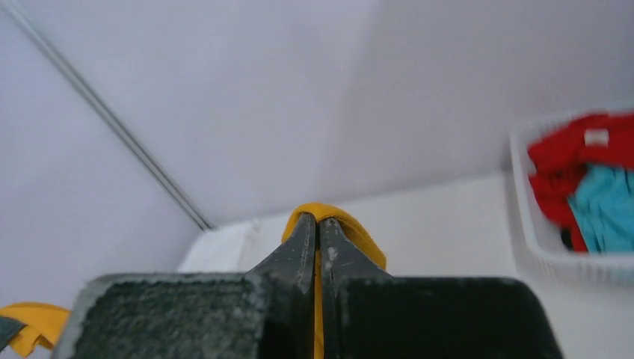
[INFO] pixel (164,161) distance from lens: 0.980 m
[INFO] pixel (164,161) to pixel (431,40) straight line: 0.812 m
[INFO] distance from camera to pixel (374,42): 0.624 m
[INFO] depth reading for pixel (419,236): 0.671 m
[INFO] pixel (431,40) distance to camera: 0.597 m
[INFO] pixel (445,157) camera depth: 0.738 m
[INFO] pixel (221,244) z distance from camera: 0.940 m
